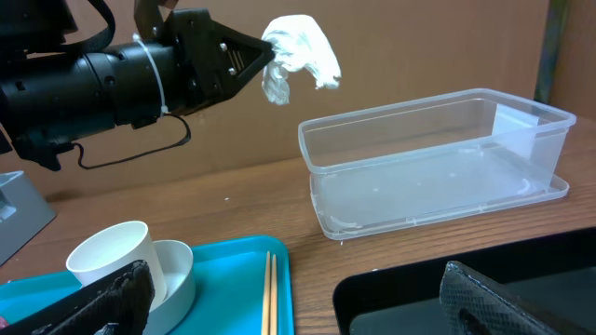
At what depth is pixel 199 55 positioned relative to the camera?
21.7cm

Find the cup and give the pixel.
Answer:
(110, 256)

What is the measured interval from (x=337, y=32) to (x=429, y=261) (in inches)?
16.67

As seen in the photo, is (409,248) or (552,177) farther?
(552,177)

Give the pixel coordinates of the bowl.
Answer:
(178, 274)

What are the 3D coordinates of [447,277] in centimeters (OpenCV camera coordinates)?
(4.6, 3.4, 9.2)

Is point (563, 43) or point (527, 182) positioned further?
point (563, 43)

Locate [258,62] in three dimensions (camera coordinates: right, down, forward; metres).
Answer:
(-0.033, -0.092, 0.269)

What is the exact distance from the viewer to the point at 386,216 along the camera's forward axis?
0.383 meters

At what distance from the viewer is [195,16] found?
0.210 metres

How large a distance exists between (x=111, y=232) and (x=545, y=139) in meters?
0.501

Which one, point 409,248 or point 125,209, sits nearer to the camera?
point 409,248

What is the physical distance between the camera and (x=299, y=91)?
0.582 metres

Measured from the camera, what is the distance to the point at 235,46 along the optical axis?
0.852 ft

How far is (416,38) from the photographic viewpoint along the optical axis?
55.0 centimetres

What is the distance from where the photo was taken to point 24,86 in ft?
0.570

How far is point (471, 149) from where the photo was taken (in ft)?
1.122

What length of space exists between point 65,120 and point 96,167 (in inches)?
20.63

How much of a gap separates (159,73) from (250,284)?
242 millimetres
